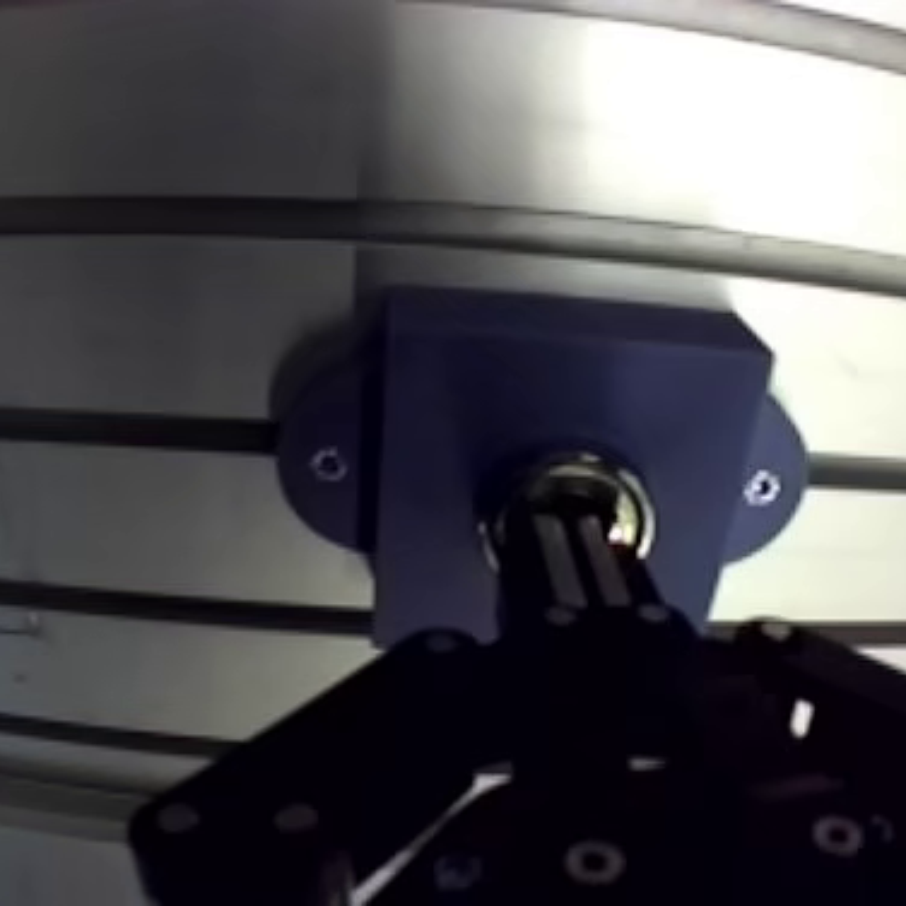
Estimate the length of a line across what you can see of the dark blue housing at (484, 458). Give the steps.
Actual size ≈ 11.5 cm
Opposite edges: (279, 473), (798, 437)
Size in pixels = sqrt((798 - 279)^2 + (473 - 437)^2) = 520 px
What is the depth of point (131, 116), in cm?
17.1
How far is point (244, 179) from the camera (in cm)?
17.7
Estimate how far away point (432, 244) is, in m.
0.185
